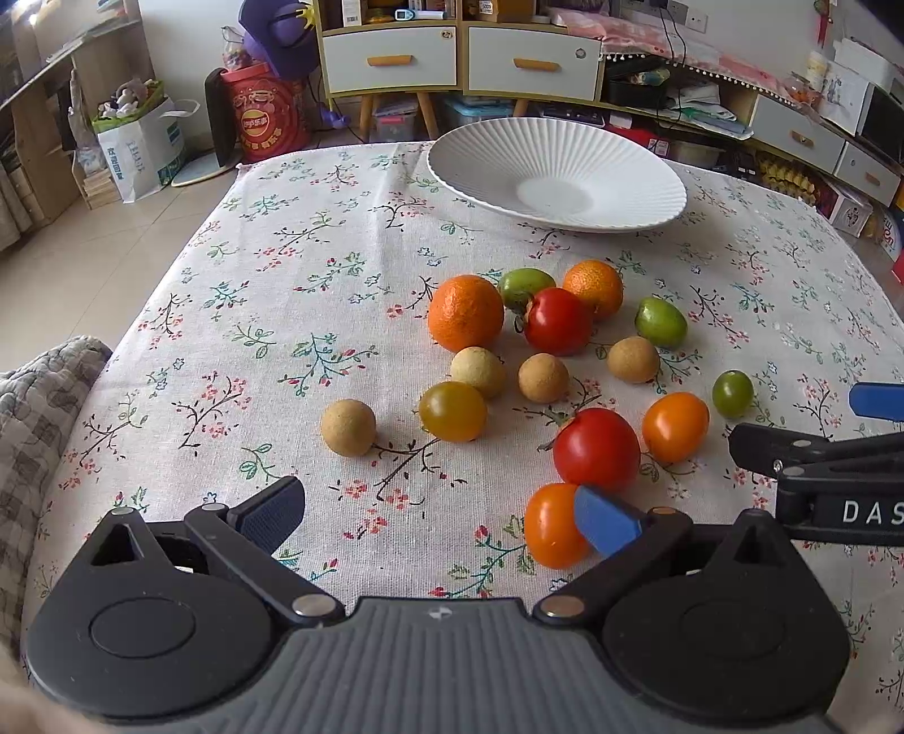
Which of the yellow-green tomato located at <452, 410> or the green fruit located at <525, 286> is the shorter distance from the camera?
The yellow-green tomato
I'm curious how wide the yellow-green tomato located at <452, 410> is. Answer in inches.
1.2 in
